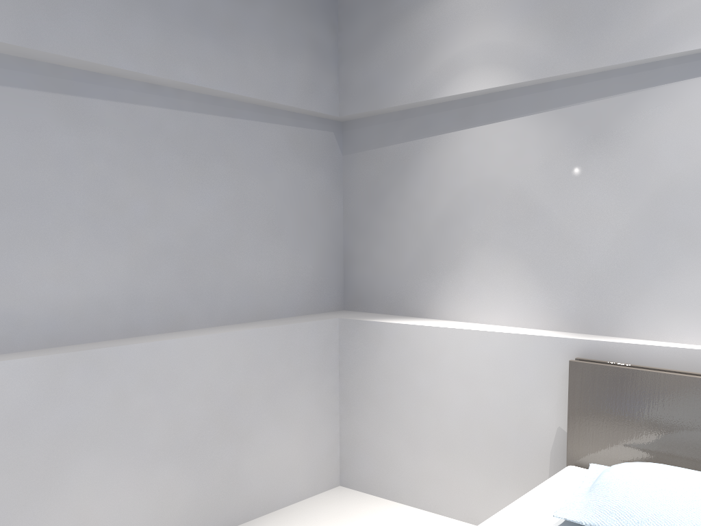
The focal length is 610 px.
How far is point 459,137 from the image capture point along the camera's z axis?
9.82 feet

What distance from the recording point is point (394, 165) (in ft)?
10.8

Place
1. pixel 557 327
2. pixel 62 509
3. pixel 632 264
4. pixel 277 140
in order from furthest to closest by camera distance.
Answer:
1. pixel 277 140
2. pixel 557 327
3. pixel 632 264
4. pixel 62 509

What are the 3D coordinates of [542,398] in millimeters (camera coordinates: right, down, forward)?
(816, 577, 2579)

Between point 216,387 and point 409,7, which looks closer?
point 216,387

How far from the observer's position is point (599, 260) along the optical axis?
8.37 ft

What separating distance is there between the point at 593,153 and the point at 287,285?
1.63 meters

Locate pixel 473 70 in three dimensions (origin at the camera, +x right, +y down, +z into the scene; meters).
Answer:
(0.57, -0.90, 2.83)

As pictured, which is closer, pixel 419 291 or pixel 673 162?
pixel 673 162

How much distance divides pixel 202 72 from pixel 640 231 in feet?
6.50

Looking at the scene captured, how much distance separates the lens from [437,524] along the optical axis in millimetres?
2789

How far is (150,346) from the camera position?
8.15 feet

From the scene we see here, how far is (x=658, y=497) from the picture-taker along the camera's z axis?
1774mm

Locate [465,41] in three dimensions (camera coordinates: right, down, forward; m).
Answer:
(0.54, -1.04, 2.85)

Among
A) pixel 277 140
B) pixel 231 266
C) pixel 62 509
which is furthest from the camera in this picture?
pixel 277 140

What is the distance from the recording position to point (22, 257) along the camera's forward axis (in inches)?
89.7

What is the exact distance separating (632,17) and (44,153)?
2.34m

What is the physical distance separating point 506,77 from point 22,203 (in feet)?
6.79

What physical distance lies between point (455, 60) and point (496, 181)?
2.01 ft

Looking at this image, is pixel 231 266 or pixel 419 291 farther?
pixel 419 291

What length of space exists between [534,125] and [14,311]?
7.47ft

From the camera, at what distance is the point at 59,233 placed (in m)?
2.38

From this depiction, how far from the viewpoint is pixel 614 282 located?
2.51 meters
